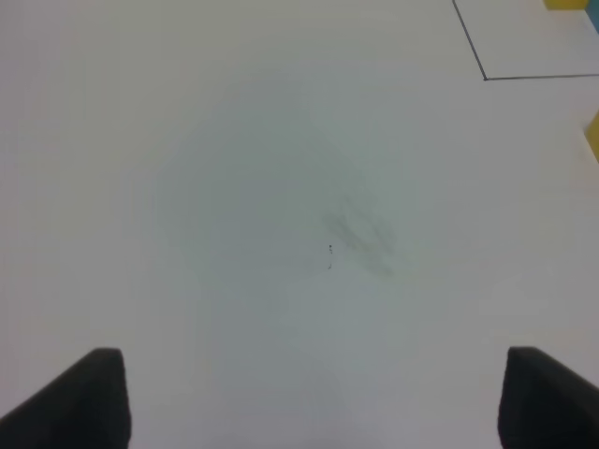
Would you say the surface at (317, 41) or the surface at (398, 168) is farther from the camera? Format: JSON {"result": "surface at (317, 41)"}
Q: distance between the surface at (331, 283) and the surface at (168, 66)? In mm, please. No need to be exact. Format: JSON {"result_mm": 262}
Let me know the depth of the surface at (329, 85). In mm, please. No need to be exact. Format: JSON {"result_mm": 513}
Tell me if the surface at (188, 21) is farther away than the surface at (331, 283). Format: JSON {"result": true}
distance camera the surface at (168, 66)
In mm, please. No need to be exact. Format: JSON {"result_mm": 518}
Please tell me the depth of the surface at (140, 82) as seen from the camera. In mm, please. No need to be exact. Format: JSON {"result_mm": 505}
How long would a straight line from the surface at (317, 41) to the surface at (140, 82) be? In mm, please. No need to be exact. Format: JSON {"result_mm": 170}
